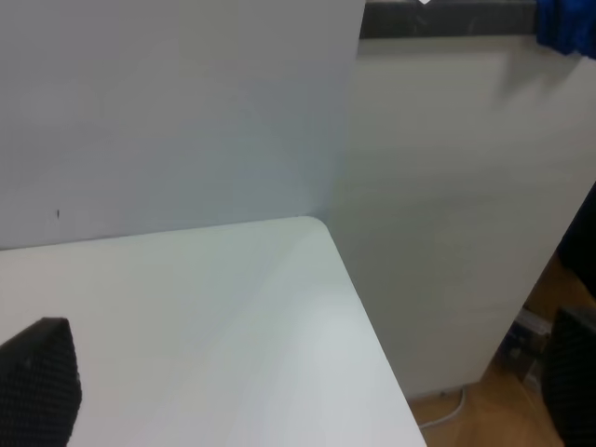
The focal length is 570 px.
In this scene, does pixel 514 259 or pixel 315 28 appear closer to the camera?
pixel 315 28

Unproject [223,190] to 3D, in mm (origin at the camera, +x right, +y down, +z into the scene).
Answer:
(-94, -41, 691)

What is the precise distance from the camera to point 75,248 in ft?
2.25

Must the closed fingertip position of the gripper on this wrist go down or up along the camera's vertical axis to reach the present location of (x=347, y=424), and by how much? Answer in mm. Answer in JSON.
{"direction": "down", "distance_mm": 165}

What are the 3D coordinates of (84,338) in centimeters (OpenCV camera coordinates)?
(-22.2, 11.8, 58.8)

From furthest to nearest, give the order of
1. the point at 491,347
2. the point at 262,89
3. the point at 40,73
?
the point at 491,347
the point at 262,89
the point at 40,73

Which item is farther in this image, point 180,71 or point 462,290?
point 462,290

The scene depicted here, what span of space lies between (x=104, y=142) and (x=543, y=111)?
0.60m

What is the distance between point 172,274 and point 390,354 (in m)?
0.69

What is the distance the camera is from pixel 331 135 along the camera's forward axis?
0.68 metres

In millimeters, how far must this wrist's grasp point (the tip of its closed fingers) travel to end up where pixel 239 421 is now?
453

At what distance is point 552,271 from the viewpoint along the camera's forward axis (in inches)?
52.09

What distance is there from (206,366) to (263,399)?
0.07m

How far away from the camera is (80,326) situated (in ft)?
1.97

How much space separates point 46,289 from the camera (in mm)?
633

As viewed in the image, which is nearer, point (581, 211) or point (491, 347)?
point (581, 211)

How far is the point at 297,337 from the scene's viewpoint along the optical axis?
0.63 metres

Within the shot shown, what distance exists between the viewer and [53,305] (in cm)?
61.6

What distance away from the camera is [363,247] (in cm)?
92.0

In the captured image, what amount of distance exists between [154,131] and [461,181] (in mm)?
485

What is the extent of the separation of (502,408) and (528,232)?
69.2 centimetres

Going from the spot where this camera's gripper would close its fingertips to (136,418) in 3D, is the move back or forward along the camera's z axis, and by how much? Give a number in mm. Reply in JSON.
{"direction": "forward", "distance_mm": 408}

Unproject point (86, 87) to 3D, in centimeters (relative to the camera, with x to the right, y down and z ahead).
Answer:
(-20.2, -13.0, 54.1)

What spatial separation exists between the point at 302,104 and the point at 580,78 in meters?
0.42

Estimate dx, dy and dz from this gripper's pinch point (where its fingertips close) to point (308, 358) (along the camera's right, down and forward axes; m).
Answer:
(0.007, 0.115, 0.488)

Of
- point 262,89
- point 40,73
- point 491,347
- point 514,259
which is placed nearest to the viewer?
point 40,73

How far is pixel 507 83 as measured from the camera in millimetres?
754
